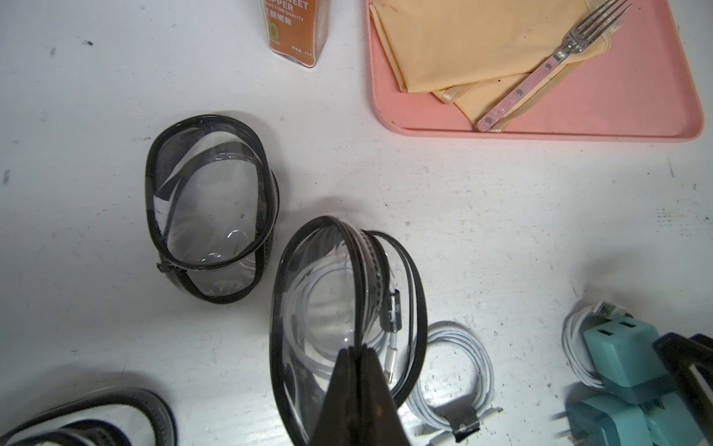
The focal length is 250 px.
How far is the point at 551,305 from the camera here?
0.223 meters

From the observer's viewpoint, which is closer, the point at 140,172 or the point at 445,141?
the point at 140,172

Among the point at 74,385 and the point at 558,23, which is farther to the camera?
the point at 558,23

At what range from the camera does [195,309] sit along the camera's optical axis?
0.176 metres

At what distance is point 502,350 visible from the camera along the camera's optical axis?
208 mm

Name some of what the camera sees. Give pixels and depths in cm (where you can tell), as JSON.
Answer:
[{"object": "empty case", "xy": [208, 205], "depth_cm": 19.0}, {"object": "clear oval case", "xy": [308, 309]}]

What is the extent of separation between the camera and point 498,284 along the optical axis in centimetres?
21.8

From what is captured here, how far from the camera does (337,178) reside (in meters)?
0.210

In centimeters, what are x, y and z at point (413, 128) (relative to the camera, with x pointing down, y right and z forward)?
(-7.6, 5.3, 22.7)

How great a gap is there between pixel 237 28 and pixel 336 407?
0.894 ft

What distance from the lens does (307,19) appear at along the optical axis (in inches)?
7.03

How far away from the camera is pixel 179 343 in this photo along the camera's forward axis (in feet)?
0.562

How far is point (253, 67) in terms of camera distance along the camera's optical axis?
0.708 ft

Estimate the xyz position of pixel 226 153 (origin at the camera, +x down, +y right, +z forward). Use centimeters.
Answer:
(-4.7, -9.9, 19.3)

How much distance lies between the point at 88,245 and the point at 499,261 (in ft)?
1.038

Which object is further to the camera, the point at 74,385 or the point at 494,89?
the point at 494,89

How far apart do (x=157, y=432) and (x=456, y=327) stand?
21.0 cm

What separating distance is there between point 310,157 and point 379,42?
0.123 m
